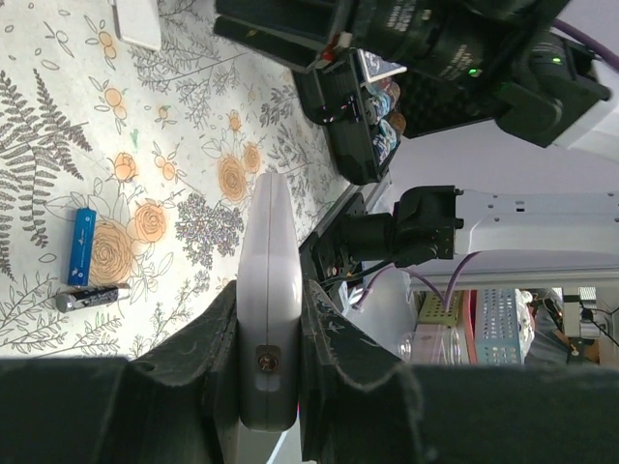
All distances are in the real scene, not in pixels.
Can you measure pixel (135, 52) to pixel (369, 320)? No need to be exact. Tell me briefly.
Pixel (135, 52) and pixel (369, 320) are 50 centimetres apart.
How far away from the viewer does pixel (369, 320) sit? No need to be exact. Tell me briefly.
The depth of pixel (369, 320) is 65 centimetres.
Where along the depth axis is pixel (317, 177), counting from the camera? No need to be exact. Answer in a sentence.
Relative to the camera, pixel (317, 177) sits at a depth of 53 centimetres.
Check if pixel (152, 47) is closer to camera than pixel (560, 170). (yes/no)
Yes.
How far off is pixel (228, 278) from pixel (152, 47)? No need to be exact. Tell me briefly.
Between pixel (152, 47) and pixel (228, 278), the distance is 18 centimetres.
What's the z-distance of pixel (128, 284) from the camera? No need to be exact. Tell me briefly.
Pixel (128, 284) has a depth from the camera of 25 centimetres.
Work out how far pixel (228, 278) is from the camera's viewpoint. No need to be exact. Tell me briefly.
The depth at pixel (228, 278) is 34 centimetres.
Distance of pixel (135, 52) from the lens? No need to be exact. Tell me briefly.
Measured from the camera, pixel (135, 52) is 27 centimetres away.
